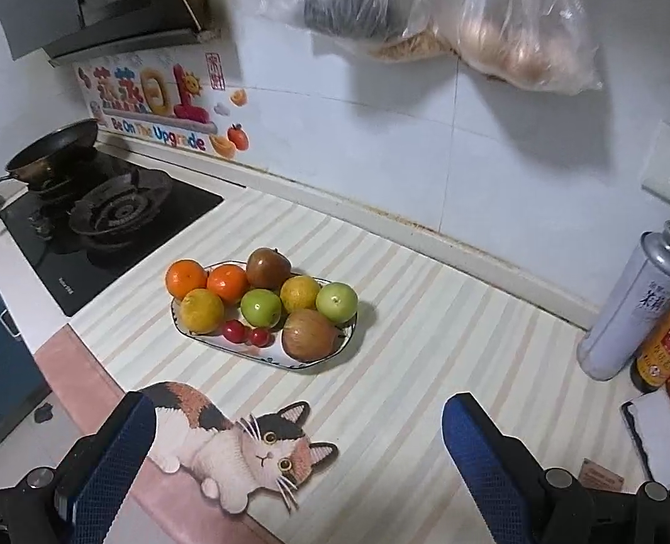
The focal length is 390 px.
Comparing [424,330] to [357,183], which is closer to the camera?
[424,330]

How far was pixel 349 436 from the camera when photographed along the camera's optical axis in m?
0.435

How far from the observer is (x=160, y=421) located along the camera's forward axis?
1.464ft

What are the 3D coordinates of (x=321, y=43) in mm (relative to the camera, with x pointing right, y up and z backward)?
(-12, 347, -519)

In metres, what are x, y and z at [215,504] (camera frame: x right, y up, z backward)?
(-0.131, -0.264, -0.370)

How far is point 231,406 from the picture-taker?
1.528 ft

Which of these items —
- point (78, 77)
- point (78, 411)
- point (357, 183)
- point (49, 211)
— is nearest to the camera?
point (78, 411)

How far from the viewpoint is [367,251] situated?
2.190 ft

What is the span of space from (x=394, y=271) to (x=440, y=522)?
391 millimetres

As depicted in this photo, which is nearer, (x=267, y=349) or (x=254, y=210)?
(x=267, y=349)

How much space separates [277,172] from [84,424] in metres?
0.585

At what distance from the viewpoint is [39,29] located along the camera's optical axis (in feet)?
1.683

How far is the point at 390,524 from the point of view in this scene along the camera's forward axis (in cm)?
35.6

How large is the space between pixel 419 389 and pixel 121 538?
1.149 metres

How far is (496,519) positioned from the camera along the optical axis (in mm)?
75

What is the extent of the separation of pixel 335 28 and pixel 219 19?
34.6 cm

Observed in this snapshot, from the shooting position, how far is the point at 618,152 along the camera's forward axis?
365 millimetres
